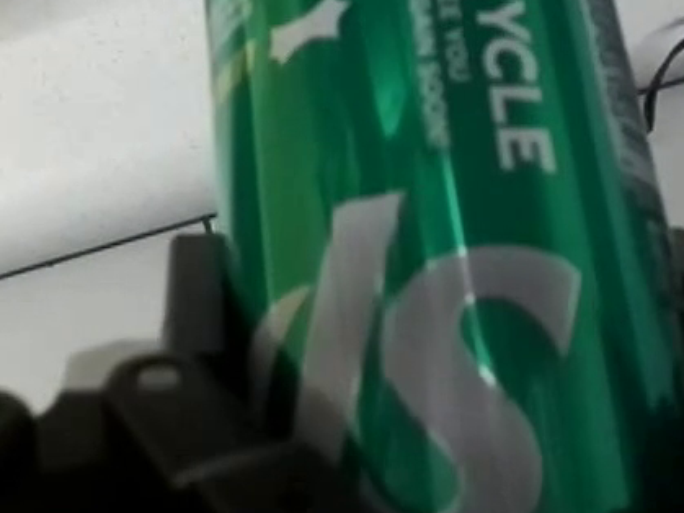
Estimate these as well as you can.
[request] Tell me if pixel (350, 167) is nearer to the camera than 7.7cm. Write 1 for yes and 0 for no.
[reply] 0
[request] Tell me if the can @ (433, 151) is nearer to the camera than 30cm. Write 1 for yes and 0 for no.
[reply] 1
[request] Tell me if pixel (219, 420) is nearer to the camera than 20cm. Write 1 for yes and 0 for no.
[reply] 1
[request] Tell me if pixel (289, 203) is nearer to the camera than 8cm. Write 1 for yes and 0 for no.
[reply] 0
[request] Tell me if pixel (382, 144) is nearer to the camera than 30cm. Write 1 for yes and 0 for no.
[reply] 1
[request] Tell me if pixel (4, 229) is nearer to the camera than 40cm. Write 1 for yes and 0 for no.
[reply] 0
